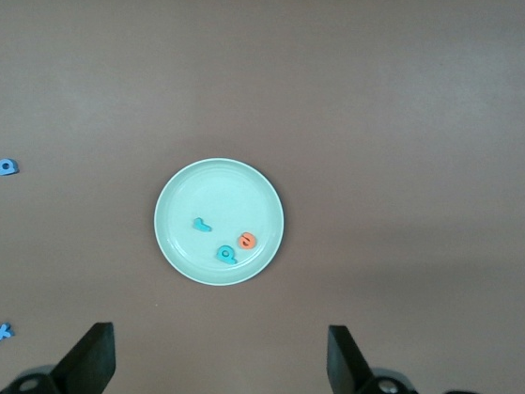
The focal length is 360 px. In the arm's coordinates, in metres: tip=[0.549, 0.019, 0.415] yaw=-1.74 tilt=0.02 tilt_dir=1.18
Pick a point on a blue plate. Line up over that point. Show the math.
Blue plate: pixel (218, 213)
Spot straight below the gripper: (244, 209)
Gap right in the image: about -0.042 m
Gap up in the image: about -0.006 m
Image right, in the arm's axes = (cos(yaw), sin(yaw)) = (cos(-1.74), sin(-1.74)) = (-0.168, -0.986)
Image up, in the arm's axes = (-sin(yaw), cos(yaw)) = (0.986, -0.168)
Move = gap right * image right + gap up * image up = -0.042 * (-0.168, -0.986) + (-0.006) * (0.986, -0.168) = (0.001, 0.042) m
New position = tip + move = (0.549, 0.019) + (0.001, 0.042) = (0.550, 0.061) m
Distance to move = sqrt(0.001^2 + 0.042^2) = 0.042 m
Lined up already (within 0.02 m)? 0.042 >= 0.02, so no
